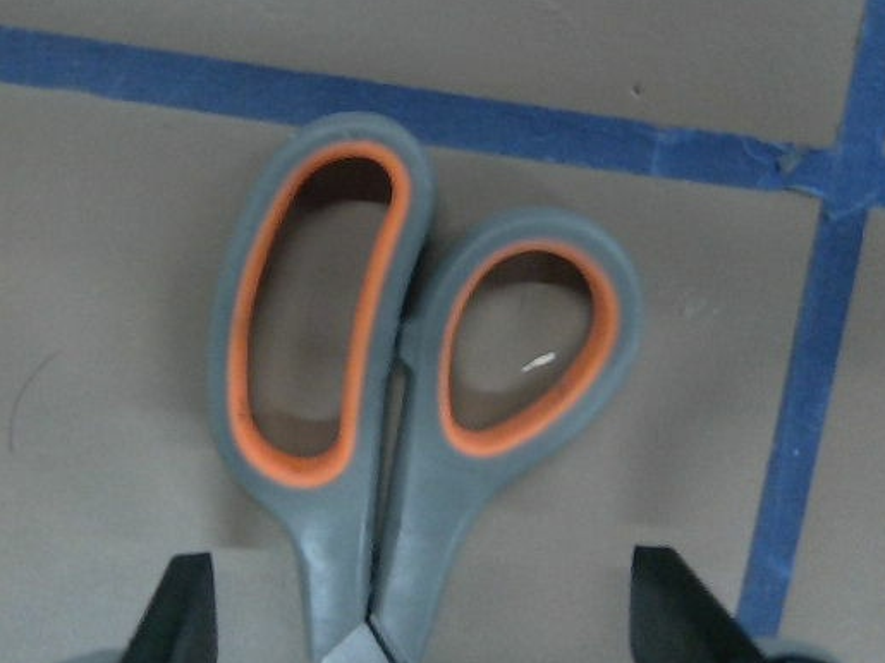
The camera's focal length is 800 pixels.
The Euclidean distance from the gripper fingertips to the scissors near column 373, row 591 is 0.9 centimeters.
